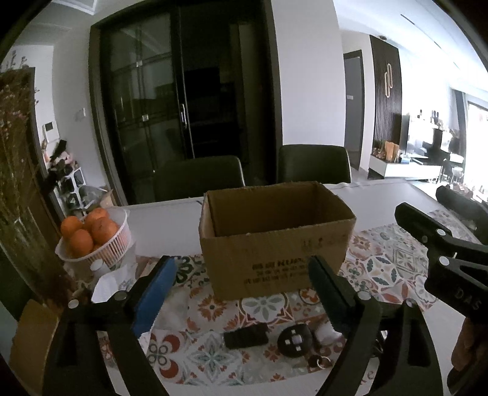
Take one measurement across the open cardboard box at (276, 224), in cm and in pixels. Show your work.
Physical size ≈ 20.1 cm
Edges: (272, 184), (285, 292)
Apparent size = sqrt((285 - 272)^2 + (292 - 184)^2) = 109 px
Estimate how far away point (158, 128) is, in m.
1.346
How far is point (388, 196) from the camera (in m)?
0.571
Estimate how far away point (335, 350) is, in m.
0.199
